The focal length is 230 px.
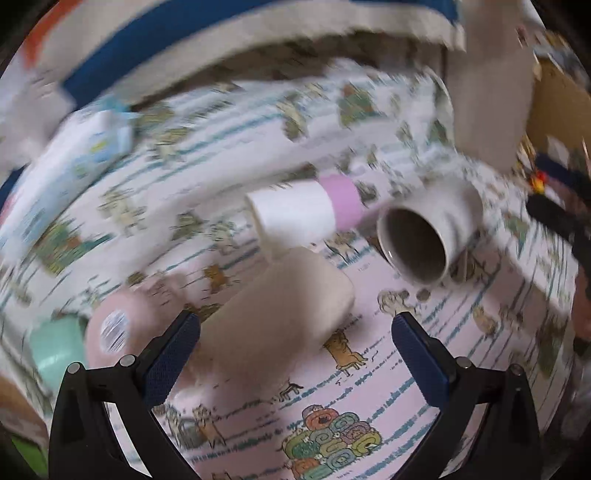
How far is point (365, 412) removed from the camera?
0.139 m

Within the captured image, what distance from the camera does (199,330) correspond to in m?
0.107

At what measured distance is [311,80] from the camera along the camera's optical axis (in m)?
0.230

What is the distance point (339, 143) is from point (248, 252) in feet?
0.605

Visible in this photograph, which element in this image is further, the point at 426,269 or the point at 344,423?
the point at 426,269

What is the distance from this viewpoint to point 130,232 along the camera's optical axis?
17.8 cm

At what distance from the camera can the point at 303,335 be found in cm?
13.4

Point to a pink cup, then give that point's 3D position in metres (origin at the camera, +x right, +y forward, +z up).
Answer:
[115, 329], at (-0.124, 0.113, -0.057)

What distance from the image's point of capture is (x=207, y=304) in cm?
22.0

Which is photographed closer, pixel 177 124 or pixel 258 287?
pixel 258 287

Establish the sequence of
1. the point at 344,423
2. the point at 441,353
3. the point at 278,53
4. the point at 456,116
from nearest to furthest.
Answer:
the point at 441,353
the point at 344,423
the point at 278,53
the point at 456,116

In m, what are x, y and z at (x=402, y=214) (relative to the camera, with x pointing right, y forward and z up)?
(0.107, 0.207, 0.032)

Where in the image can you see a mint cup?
(52, 351)

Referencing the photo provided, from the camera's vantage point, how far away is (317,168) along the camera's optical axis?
0.288 m

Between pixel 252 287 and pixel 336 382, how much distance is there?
0.105m

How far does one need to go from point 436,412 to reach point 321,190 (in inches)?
9.13

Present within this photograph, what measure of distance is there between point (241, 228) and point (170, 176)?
0.393ft

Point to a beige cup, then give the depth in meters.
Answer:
(273,318), 0.135 meters

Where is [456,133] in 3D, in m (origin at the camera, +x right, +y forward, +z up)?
(0.368, 0.370, 0.258)

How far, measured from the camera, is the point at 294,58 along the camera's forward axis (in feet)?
0.960
